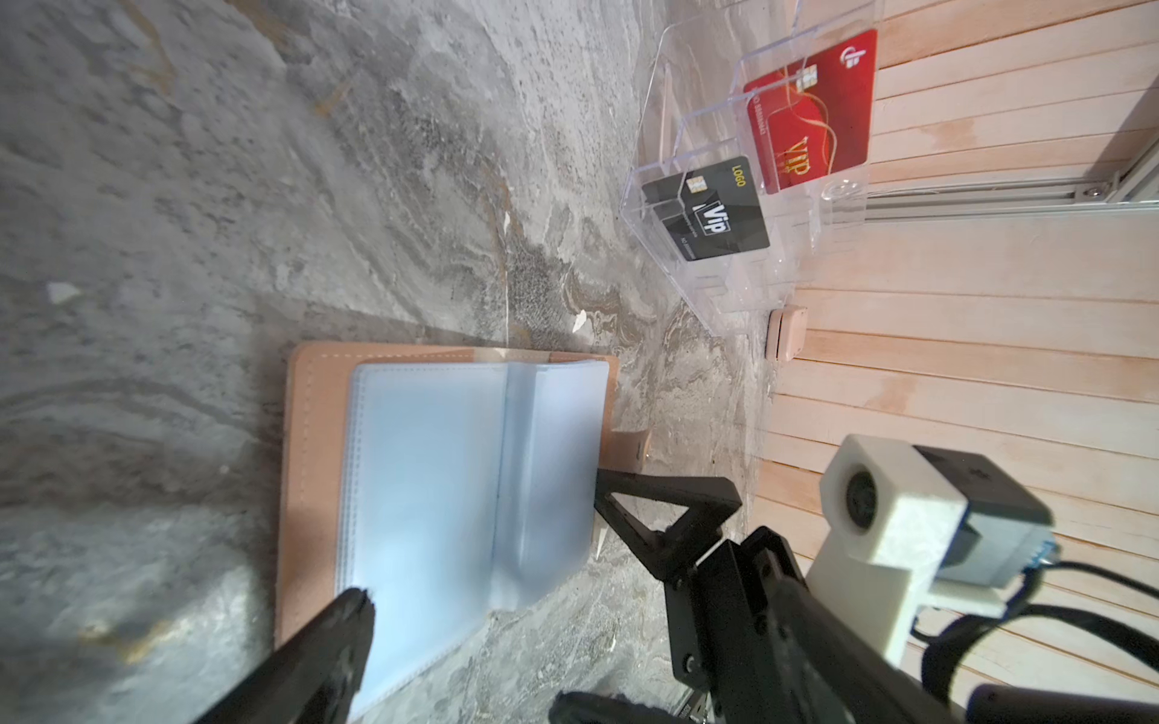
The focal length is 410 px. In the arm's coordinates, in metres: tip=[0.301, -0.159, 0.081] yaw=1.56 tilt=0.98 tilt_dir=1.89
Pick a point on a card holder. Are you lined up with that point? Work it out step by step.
Card holder: at (438, 476)
Where the gripper would land if it went straight down: (426, 523)
Gap right in the image ≈ 0.006 m
Gap up in the image ≈ 0.012 m
Image right, in the arm's axes = (cos(yaw), sin(yaw)) = (cos(1.56), sin(1.56)) = (0.011, 1.000)
Image up, in the arm's axes = (-sin(yaw), cos(yaw)) = (-1.000, 0.011)
Move = gap right × image right + gap up × image up = 0.006 × (0.011, 1.000) + 0.012 × (-1.000, 0.011) = (-0.012, 0.006) m
Target = tip + move = (0.301, -0.159) + (-0.012, 0.006) = (0.289, -0.153) m
Length of the move = √((-0.012)² + 0.006²) = 0.013 m
Lined up (within 0.02 m)? 0.013 < 0.02, so yes
